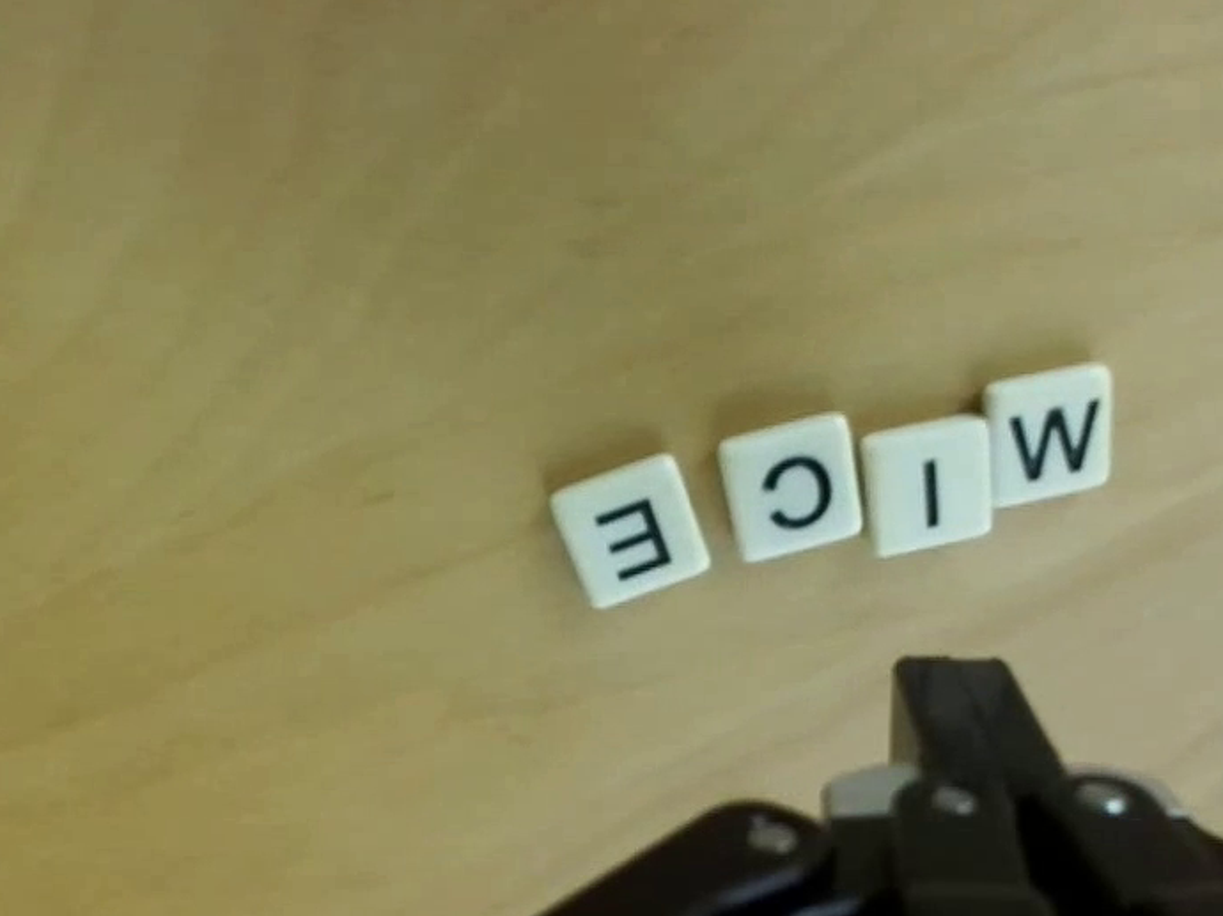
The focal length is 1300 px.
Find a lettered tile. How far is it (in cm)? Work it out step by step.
Pixel: (626, 521)
Edges: (570, 552), (692, 510)
Apparent span = √((692 - 570)² + (552 - 510)²) = 129 px
Actual span ≈ 1.8 cm
Depth = focal length × actual span / apparent span = 1300 × 1.8 / 129 = 18.1 cm
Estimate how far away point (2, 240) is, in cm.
15.1
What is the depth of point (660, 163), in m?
0.163
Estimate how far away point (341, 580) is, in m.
0.181
